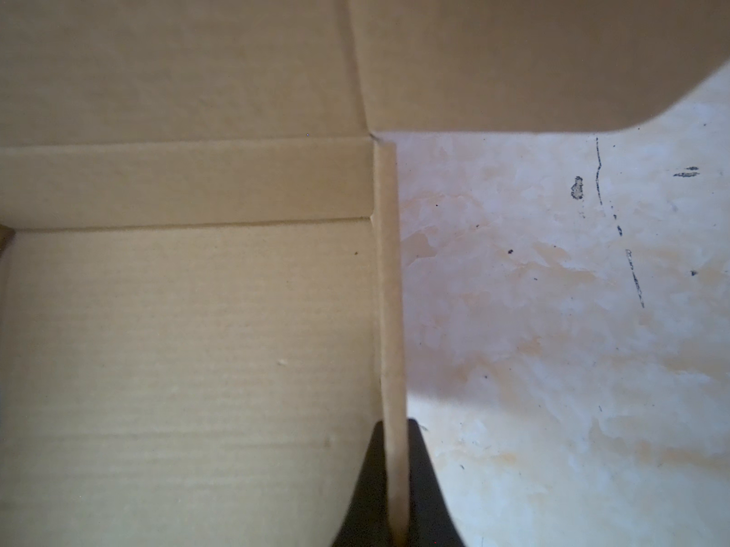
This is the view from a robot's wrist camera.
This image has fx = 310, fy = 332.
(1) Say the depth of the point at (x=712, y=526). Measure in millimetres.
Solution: 152 mm.
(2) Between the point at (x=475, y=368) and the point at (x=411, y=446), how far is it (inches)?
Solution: 6.7 in.
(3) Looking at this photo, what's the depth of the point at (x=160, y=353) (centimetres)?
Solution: 12.2 cm.
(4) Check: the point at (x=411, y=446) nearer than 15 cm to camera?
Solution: Yes.
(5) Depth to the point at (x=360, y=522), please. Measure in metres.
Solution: 0.063 m.
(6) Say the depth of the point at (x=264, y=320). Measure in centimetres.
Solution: 11.7 cm.
